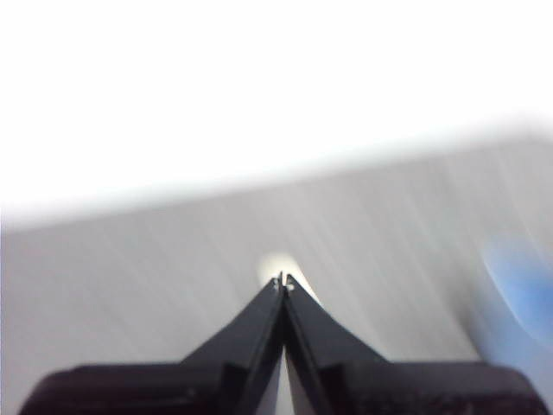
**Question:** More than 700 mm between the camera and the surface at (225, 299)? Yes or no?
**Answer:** no

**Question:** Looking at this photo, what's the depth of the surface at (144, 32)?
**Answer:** roughly 60.3 cm

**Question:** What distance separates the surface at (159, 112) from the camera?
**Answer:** roughly 67.5 cm

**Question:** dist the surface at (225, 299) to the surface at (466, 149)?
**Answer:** roughly 63.6 cm

